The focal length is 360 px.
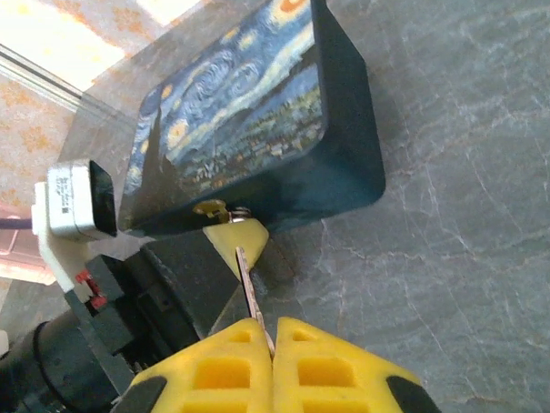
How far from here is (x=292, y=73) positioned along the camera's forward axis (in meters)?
0.185

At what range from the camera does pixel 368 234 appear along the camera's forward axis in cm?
21.0

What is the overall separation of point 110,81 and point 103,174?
497 mm

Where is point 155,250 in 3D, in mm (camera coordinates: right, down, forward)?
(-64, 23, 188)

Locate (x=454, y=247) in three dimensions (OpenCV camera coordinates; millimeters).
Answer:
(90, 21, 177)

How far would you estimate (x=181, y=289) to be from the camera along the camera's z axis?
7.26 inches

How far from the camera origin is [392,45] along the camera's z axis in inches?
9.77

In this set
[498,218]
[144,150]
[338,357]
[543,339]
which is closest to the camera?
[338,357]

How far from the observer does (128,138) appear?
486mm

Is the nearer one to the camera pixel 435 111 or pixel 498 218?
pixel 498 218

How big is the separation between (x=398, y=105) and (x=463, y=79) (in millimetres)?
39

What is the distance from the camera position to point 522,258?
158 millimetres

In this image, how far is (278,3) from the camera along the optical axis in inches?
8.58

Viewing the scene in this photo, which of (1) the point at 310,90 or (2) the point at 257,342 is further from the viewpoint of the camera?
(1) the point at 310,90

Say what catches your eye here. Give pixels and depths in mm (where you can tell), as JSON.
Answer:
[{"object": "key", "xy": [248, 284]}, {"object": "padlock", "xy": [239, 213], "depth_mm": 212}]

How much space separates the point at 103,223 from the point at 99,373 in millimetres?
78

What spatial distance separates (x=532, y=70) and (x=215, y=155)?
0.175m

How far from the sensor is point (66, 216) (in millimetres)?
189
